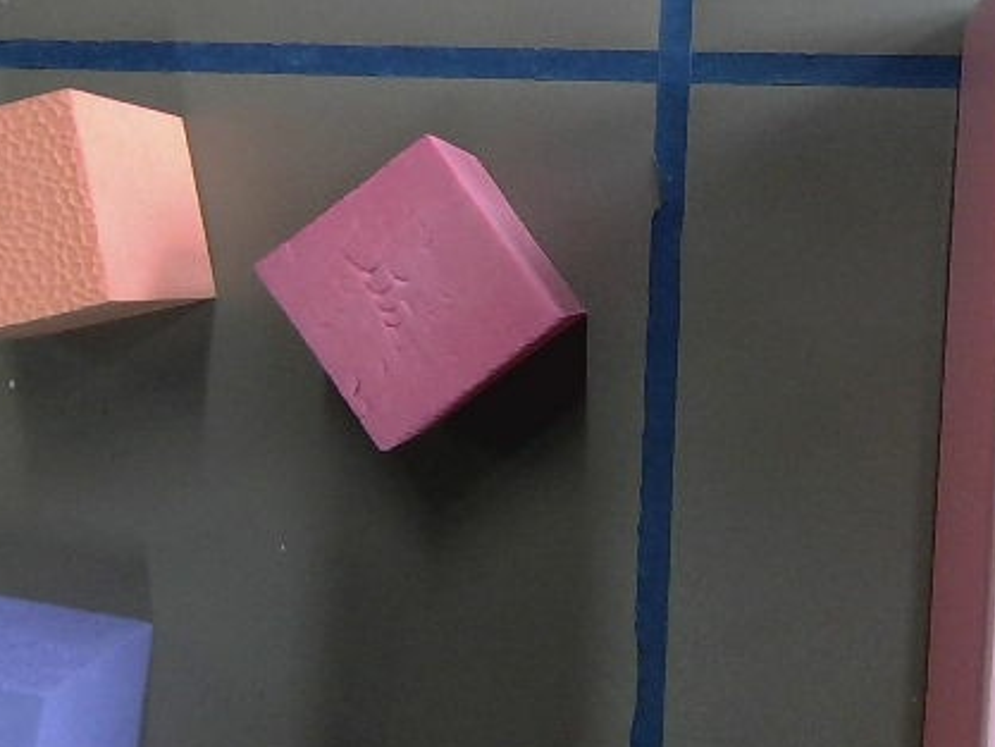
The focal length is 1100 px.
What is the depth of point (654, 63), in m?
0.346
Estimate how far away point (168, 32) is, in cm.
36.2
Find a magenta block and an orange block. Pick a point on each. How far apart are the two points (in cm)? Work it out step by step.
Magenta block: at (416, 289), depth ≈ 29.4 cm
Orange block: at (46, 213), depth ≈ 30.1 cm
Difference in the image plane ≈ 10.4 cm
Depth difference = 30.1 − 29.4 = 0.7 cm
Straight-line distance = √(difference in the image plane² + depth difference²) = √(10.4² + 0.7²) = 10.4 cm
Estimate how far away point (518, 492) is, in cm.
34.8
